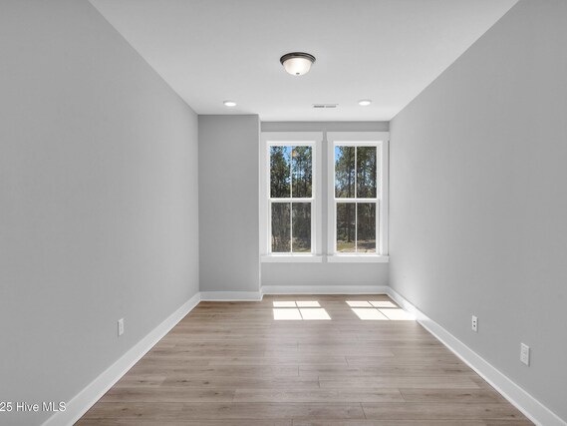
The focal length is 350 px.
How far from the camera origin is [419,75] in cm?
340

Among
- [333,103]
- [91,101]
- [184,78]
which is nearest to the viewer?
[91,101]

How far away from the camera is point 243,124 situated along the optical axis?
4.92 metres

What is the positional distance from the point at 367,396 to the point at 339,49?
2613 mm

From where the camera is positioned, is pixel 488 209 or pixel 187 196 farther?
pixel 187 196

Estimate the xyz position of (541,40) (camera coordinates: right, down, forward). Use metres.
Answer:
(1.48, -0.99, 1.98)

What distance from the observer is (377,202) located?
5.30m

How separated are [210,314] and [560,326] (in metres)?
3.44

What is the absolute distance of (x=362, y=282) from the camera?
5230 mm

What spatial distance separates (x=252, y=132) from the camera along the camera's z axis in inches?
194

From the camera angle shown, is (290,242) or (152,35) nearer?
(152,35)

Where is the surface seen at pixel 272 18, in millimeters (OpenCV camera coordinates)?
(-74, -1341, 2447)

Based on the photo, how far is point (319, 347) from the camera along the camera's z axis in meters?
3.16

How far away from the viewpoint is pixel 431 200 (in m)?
3.61

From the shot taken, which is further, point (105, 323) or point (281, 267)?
point (281, 267)

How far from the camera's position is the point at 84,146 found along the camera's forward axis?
89.1 inches

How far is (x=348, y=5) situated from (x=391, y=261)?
3.69 meters

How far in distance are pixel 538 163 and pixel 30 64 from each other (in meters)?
2.80

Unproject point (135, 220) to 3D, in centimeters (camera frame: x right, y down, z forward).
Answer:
(-122, 7, 296)

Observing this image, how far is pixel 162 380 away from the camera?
2.62 metres

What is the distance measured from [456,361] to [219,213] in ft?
10.9

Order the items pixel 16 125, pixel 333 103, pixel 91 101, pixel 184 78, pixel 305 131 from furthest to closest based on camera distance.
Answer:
pixel 305 131
pixel 333 103
pixel 184 78
pixel 91 101
pixel 16 125

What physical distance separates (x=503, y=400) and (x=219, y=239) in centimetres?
363
